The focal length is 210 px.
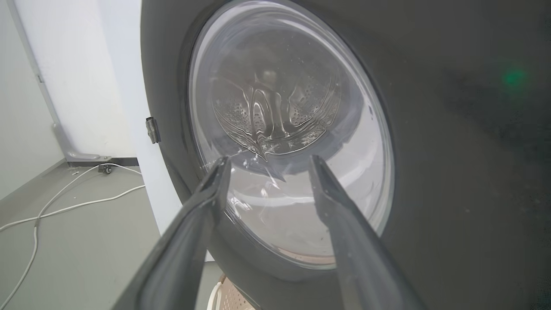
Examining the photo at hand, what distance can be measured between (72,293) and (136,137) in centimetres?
50.9

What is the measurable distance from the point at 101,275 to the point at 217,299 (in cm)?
43.4

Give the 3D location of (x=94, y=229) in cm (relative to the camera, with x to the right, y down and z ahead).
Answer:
(-63.7, 28.5, 73.6)

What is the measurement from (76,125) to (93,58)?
0.35 metres

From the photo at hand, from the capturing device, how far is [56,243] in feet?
2.23

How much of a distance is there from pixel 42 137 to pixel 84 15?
0.57 meters

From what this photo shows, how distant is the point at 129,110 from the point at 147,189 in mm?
186

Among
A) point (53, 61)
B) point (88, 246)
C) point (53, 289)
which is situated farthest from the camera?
point (53, 61)

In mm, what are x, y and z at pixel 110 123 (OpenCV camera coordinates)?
(-774, -125, 994)

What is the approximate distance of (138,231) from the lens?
2.409 feet

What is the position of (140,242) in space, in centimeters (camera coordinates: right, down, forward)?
(-44.0, 30.9, 69.6)

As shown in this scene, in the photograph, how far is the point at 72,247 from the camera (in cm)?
66.8

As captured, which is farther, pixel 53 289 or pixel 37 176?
pixel 37 176

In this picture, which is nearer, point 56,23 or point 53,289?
point 53,289

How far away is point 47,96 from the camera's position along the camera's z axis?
91.0cm

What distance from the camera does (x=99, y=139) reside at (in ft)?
3.37

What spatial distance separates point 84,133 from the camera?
100.6 cm

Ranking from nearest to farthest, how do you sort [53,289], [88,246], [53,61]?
[53,289] → [88,246] → [53,61]

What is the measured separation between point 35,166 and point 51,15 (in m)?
0.63

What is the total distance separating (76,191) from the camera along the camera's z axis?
0.92 m

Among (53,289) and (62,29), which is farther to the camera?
(62,29)

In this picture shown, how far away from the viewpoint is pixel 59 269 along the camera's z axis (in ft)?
1.96

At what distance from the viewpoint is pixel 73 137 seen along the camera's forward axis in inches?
39.87
